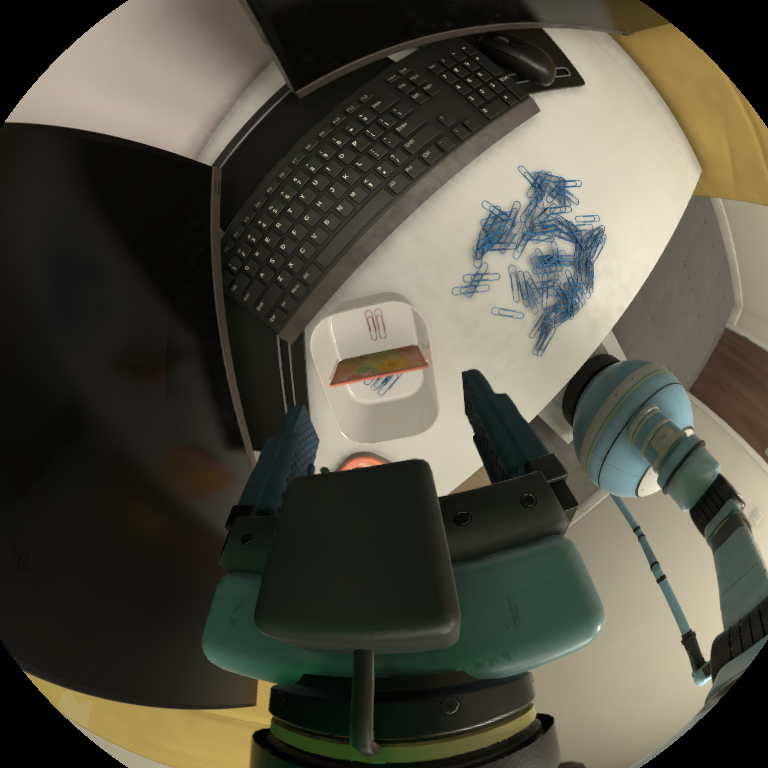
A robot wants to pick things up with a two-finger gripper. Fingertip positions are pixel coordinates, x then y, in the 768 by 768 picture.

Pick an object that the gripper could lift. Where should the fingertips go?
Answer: [[373, 342], [376, 385]]

